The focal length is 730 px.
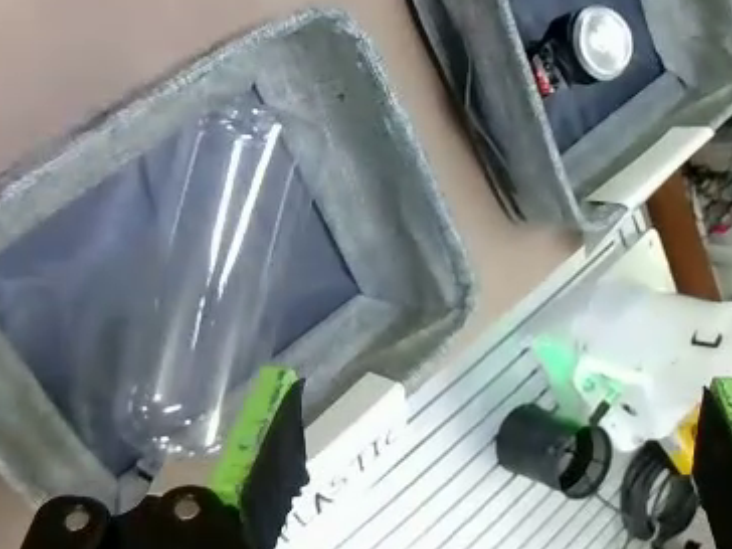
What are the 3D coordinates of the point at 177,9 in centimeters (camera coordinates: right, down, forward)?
(-12.2, -16.4, 42.9)

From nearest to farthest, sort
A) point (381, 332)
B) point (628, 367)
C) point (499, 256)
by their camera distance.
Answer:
point (381, 332) < point (499, 256) < point (628, 367)

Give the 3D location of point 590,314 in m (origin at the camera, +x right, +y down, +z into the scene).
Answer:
(0.255, 0.048, 0.807)

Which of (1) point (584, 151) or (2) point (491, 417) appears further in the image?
(2) point (491, 417)

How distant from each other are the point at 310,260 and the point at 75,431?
0.19 meters

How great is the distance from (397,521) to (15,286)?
484 millimetres

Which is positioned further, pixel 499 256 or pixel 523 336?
pixel 523 336

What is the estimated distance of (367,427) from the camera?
43.5 centimetres

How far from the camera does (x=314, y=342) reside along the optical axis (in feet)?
1.61

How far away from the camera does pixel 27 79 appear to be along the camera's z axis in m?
0.39

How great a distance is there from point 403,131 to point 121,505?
0.950 ft

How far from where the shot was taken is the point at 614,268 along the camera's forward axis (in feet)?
2.74

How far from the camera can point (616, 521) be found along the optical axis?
0.91 meters

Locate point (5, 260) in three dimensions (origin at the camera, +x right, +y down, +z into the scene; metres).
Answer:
(-0.209, -0.005, 0.388)

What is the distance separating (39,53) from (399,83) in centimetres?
25.1

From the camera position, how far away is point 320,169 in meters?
0.47

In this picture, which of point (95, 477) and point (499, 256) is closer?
point (95, 477)

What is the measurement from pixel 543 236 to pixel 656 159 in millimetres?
113

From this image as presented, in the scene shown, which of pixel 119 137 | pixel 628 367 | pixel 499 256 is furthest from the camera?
pixel 628 367

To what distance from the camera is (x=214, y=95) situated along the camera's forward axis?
0.43m

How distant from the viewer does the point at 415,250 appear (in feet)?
1.54

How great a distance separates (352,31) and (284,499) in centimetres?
30.1

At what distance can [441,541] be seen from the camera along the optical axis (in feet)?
2.52
